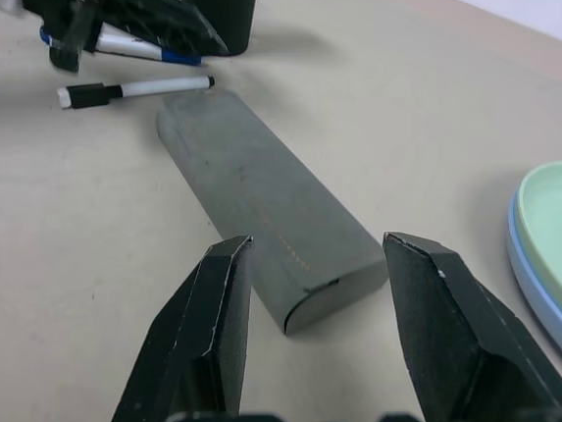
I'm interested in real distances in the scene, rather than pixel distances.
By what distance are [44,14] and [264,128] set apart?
136 mm

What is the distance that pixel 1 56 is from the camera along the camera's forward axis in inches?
11.00

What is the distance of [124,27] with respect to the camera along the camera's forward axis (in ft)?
0.73

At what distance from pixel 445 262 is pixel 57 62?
23.9 cm

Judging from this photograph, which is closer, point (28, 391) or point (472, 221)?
point (28, 391)

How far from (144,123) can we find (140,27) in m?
0.06

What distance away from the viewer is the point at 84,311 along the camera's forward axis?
152mm

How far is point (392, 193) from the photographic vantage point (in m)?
0.23

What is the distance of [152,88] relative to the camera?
272 mm

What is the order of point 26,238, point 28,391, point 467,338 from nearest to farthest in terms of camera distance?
1. point 467,338
2. point 28,391
3. point 26,238

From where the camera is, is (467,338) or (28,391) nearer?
(467,338)

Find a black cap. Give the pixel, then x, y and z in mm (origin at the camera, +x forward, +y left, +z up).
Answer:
(89, 95), at (249, 126, 76)

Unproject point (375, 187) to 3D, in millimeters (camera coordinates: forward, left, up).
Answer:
(234, -57, 14)

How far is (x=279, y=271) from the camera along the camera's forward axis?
0.16m

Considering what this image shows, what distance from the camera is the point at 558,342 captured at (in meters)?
0.16

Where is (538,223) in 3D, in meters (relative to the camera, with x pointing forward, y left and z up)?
(0.222, -0.149, -0.007)

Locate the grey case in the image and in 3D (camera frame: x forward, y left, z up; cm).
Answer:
[260, 212], at (17.7, 0.9, -0.1)

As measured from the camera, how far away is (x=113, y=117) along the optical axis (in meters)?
0.25

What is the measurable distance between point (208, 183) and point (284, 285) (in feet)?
0.24

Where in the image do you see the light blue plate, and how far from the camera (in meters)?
(530, 285), 0.175 meters
